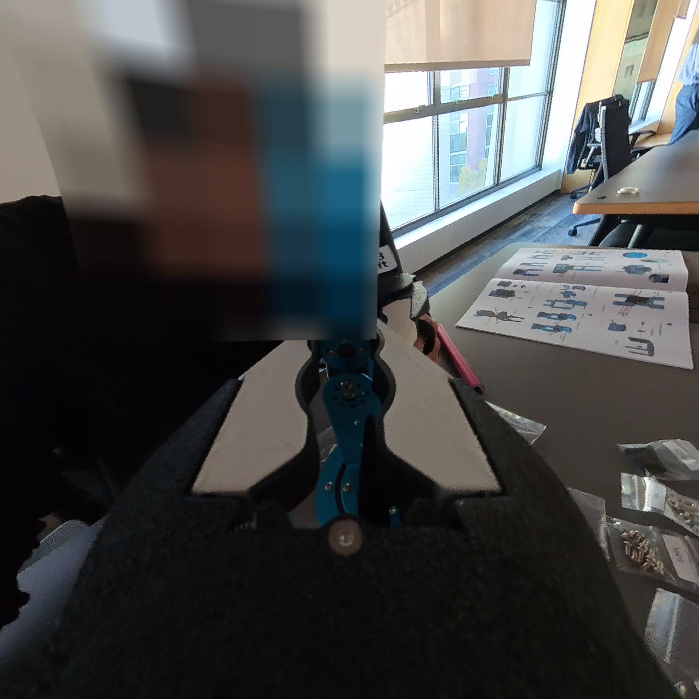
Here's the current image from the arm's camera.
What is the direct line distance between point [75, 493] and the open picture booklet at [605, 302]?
Taking depth into account, point [75, 493] and the open picture booklet at [605, 302] are 83.1 centimetres apart.
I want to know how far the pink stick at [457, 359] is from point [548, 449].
Taking depth into account, the pink stick at [457, 359] and point [548, 449] are 15.1 centimetres apart.
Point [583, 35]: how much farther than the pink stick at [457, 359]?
Relative to the camera, point [583, 35] is deeper than the pink stick at [457, 359] by 285.7 centimetres.
